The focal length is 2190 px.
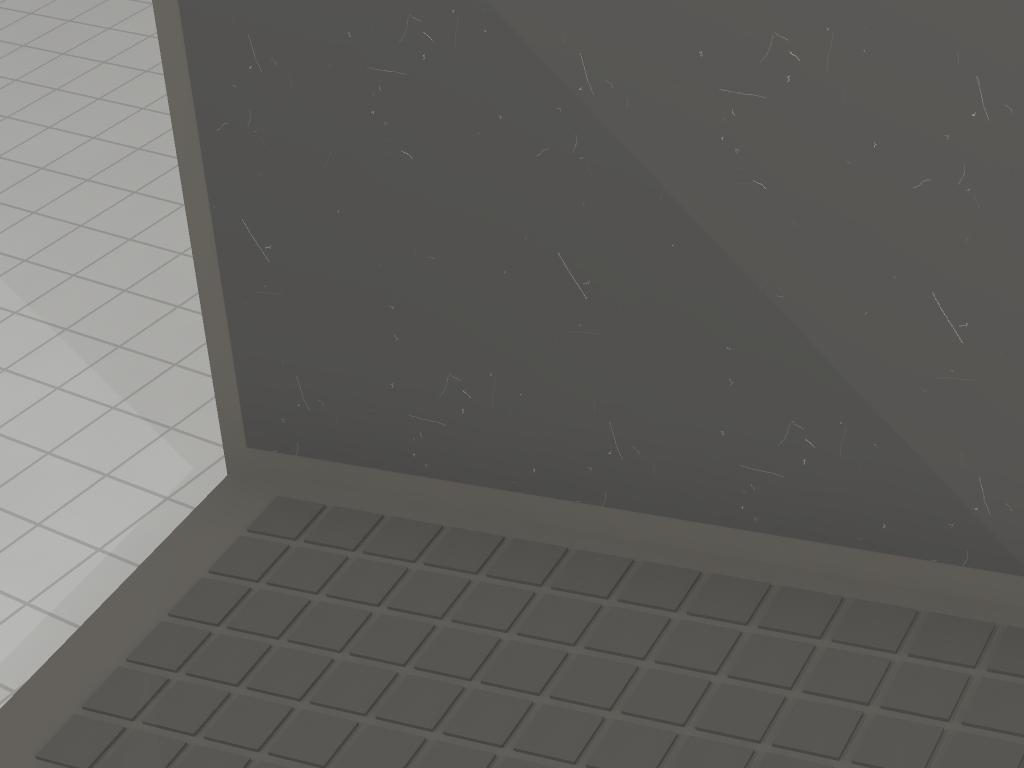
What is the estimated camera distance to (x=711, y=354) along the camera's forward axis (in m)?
0.534

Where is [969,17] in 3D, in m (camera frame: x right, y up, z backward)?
(0.098, 0.079, -0.468)

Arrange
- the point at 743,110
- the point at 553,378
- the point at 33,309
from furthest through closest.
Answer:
the point at 33,309, the point at 553,378, the point at 743,110

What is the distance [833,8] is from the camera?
483 millimetres

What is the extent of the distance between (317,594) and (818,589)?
13.1cm

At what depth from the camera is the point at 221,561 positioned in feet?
1.938

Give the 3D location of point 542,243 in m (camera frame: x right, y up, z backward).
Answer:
(0.008, 0.035, -0.545)

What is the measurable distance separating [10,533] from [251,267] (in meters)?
0.118

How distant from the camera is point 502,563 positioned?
568 millimetres

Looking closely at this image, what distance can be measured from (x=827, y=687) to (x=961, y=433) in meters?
0.067

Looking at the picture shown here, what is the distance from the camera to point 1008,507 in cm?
51.1

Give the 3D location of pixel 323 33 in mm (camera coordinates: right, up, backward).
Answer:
(-48, 89, -552)

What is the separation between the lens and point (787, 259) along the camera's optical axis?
51.3cm

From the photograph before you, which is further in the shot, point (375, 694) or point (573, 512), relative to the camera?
point (573, 512)

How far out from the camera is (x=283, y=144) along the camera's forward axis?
22.55 inches

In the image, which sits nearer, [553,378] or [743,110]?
[743,110]

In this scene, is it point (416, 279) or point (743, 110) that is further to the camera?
point (416, 279)

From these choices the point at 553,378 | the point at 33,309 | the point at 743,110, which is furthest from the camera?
the point at 33,309

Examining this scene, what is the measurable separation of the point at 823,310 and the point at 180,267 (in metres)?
0.319

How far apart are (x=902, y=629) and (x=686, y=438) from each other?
7.2 centimetres

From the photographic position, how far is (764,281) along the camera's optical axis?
0.519m

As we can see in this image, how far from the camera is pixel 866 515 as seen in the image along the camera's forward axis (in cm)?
53.1

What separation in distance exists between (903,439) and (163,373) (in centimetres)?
28.1
